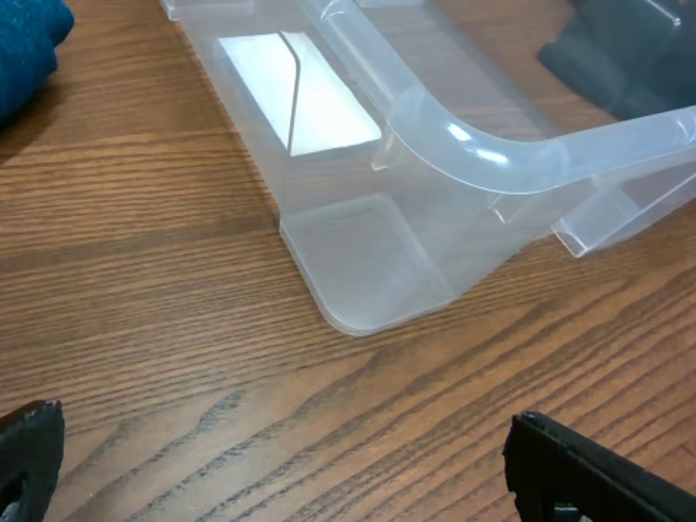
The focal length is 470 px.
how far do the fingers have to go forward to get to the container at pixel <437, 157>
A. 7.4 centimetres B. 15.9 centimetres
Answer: A
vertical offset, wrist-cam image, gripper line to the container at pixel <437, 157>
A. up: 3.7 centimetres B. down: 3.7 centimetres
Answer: A
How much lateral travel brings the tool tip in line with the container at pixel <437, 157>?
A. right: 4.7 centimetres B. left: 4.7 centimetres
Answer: A
